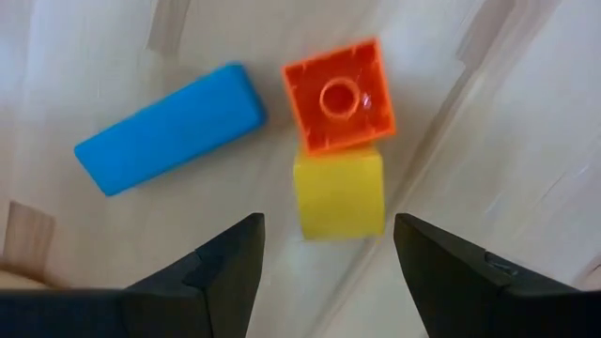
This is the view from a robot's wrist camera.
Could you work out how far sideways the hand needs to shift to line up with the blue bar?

left 6.1cm

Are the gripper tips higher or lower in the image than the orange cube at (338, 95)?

lower

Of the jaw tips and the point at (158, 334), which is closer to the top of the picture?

the jaw tips

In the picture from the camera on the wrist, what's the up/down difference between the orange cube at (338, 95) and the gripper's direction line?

up 4.5cm

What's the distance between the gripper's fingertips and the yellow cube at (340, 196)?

1.2cm

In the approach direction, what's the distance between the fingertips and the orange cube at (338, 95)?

0.8cm

